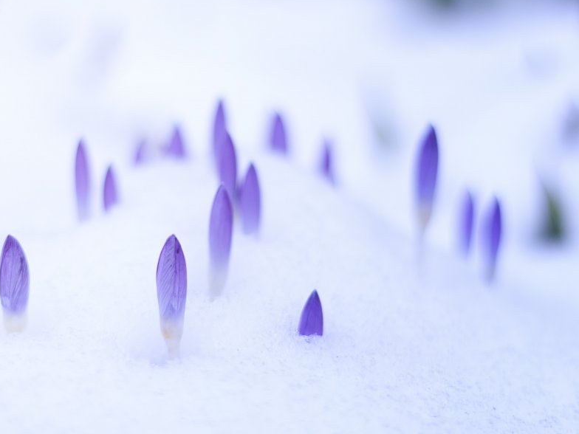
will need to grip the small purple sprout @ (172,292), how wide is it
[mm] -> A grasp on the small purple sprout @ (172,292) requires a jaw opening of about 11 millimetres.
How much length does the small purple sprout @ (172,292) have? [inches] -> The true length of the small purple sprout @ (172,292), not its pixel size, is 2 inches.
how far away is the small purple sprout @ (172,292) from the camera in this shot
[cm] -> The camera sees the small purple sprout @ (172,292) at a depth of 39 centimetres.
